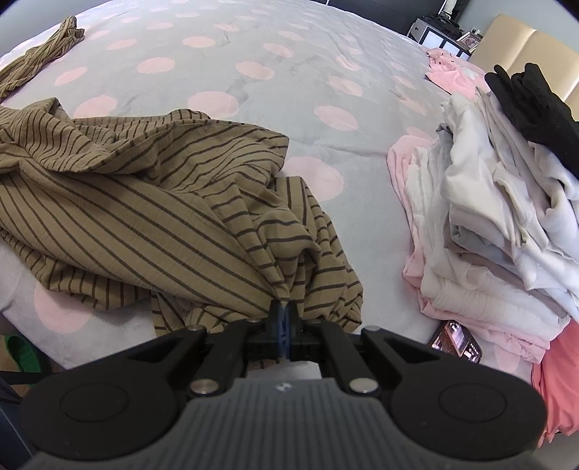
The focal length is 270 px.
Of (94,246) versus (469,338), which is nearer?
(94,246)

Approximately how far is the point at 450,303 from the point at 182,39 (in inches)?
22.58

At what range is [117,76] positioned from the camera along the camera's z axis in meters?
0.278

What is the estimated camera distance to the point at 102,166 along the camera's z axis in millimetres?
124

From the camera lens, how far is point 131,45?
1.098 feet

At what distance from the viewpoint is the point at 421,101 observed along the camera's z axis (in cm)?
47.2

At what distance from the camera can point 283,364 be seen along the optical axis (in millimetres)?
153

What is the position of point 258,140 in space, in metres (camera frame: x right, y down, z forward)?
(-0.025, -0.079, 0.202)

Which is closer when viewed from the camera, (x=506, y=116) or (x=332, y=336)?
(x=332, y=336)

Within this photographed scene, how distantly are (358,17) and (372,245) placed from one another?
1259 mm

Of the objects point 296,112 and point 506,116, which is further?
point 296,112

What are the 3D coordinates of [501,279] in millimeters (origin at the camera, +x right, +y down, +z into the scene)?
(167, 31, 162)

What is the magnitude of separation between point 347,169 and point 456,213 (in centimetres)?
14.8

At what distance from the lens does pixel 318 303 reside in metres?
0.143

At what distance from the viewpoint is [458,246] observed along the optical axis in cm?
17.3

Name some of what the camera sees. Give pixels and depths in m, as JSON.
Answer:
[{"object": "garment", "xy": [152, 217], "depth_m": 0.134}]

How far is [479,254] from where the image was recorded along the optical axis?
163mm

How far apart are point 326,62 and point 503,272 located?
0.467 meters
